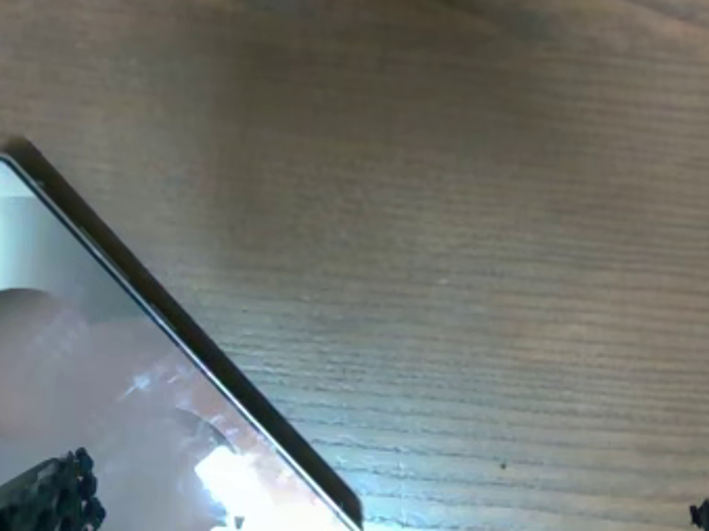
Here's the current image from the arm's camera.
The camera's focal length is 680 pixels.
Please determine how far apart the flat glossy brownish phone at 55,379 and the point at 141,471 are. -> ~3.8 cm
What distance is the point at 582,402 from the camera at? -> Looks like 22.9 cm.
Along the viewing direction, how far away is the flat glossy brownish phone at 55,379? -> 21.1 cm from the camera.
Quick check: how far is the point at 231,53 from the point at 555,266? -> Somewhere around 12.7 cm.
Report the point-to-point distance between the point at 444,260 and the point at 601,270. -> approx 5.5 cm
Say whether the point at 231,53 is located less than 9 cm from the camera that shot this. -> no
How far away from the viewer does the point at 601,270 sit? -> About 22.9 cm from the camera.
